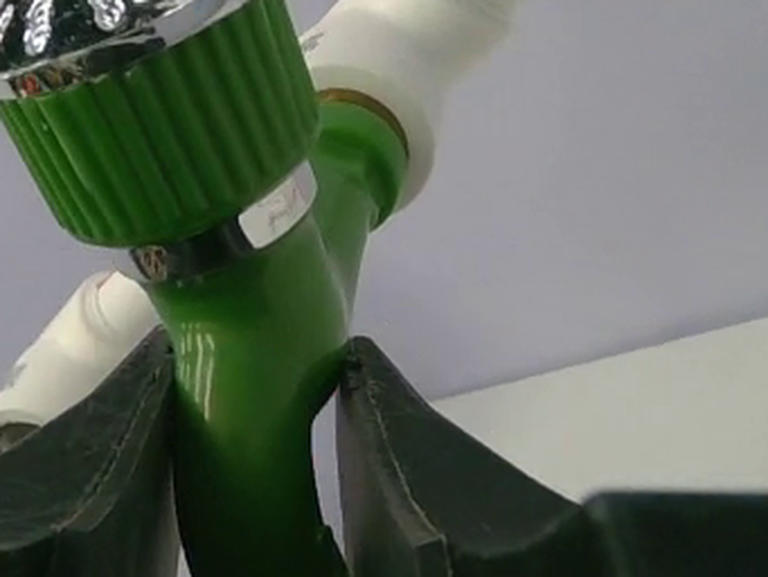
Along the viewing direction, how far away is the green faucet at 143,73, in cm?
Approximately 9.3 cm.
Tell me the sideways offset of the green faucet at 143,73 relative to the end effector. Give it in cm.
Something like 1.1 cm to the left.
